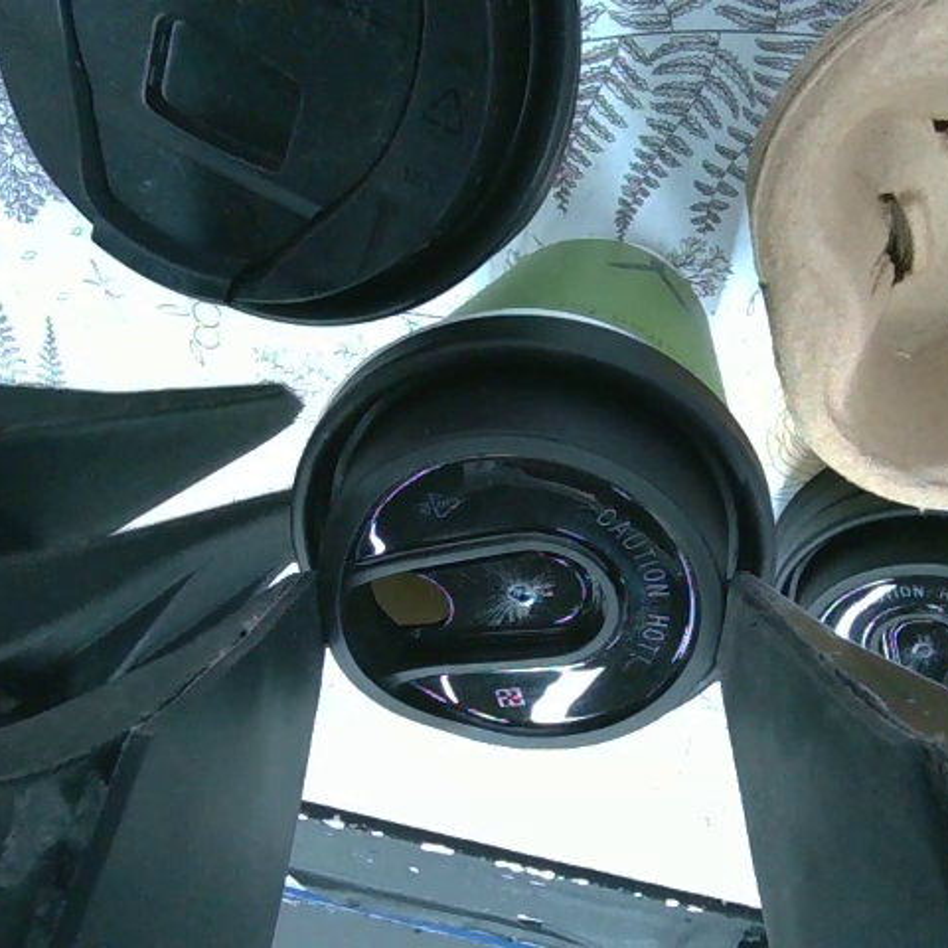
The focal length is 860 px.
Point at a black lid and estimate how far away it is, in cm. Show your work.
Pixel: (299, 153)
Edges: (42, 161), (555, 161)
Apparent size = 555 - 42 = 513 px
Physical size ≈ 7.4 cm
Distance = focal length * physical size / apparent size = 860 * 7.4 / 513 = 12.4 cm
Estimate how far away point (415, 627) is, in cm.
15.2
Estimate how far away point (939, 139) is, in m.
0.19
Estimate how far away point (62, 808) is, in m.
0.06
